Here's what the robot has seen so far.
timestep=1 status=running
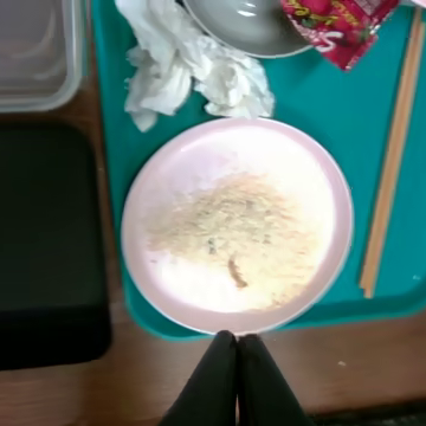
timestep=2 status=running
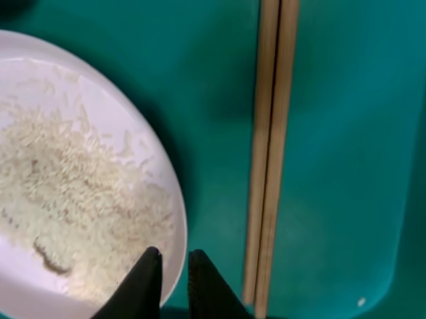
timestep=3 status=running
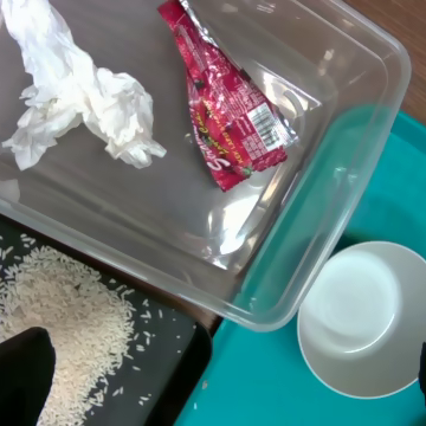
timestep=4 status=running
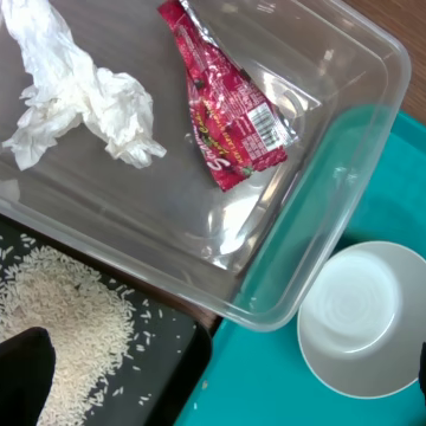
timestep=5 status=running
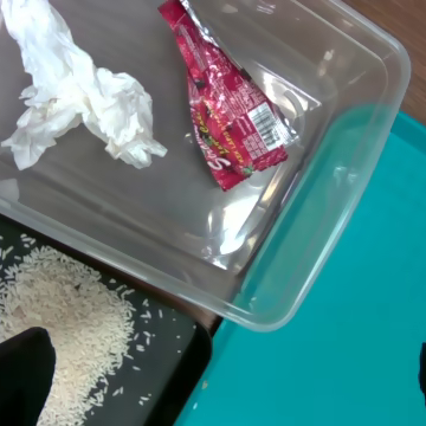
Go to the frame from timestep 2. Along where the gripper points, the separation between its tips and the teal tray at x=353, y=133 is 4.9 centimeters.
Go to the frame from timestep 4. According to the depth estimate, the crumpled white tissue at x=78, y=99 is 24.1 centimeters from the camera.
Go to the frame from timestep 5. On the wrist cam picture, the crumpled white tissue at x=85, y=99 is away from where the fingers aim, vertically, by 3.0 centimeters up.
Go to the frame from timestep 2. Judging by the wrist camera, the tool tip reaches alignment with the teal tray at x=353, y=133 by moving up.
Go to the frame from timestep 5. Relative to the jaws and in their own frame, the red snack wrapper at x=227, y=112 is 0.8 centimeters left, 1.5 centimeters up and 21.4 centimeters forward.
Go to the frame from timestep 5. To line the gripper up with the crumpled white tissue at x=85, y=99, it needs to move 9.8 centimeters left.
